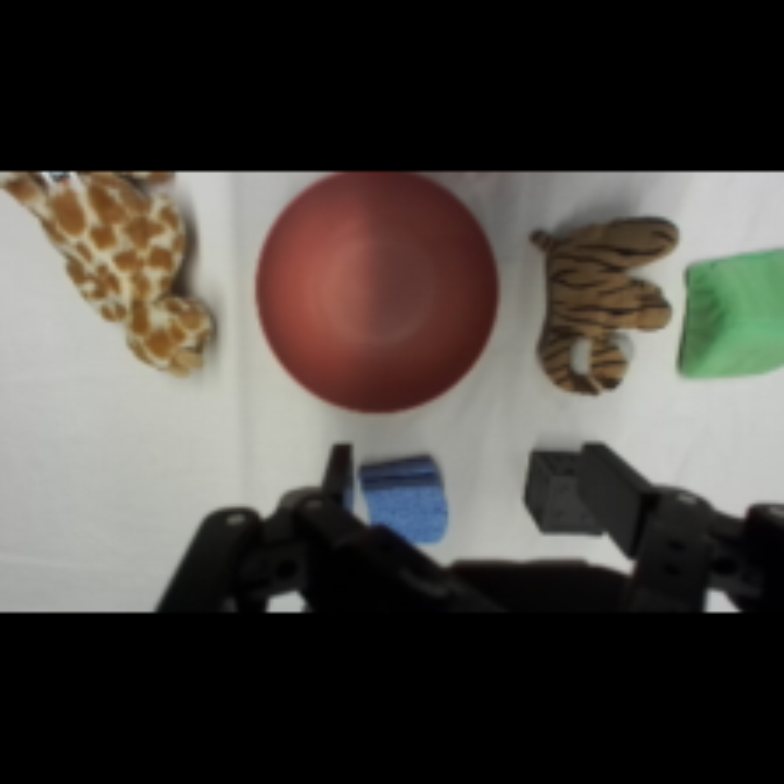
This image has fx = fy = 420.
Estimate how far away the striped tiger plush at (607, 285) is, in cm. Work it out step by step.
Actual size ≈ 12.2 cm
Edge pixels: (604, 224), (614, 385)
Size in the image = √((614 − 604)² + (385 − 224)²) = 161 px
Depth = focal length × actual size / size in the image = 420 × 12.2 / 161 = 31.8 cm
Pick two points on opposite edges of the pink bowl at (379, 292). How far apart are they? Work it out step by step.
Actual size ≈ 17.6 cm
Edge pixels: (260, 292), (495, 292)
Size in the image = 495 − 260 = 235 px
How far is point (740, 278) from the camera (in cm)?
33.0
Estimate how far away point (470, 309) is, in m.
0.336
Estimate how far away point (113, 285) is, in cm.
32.0
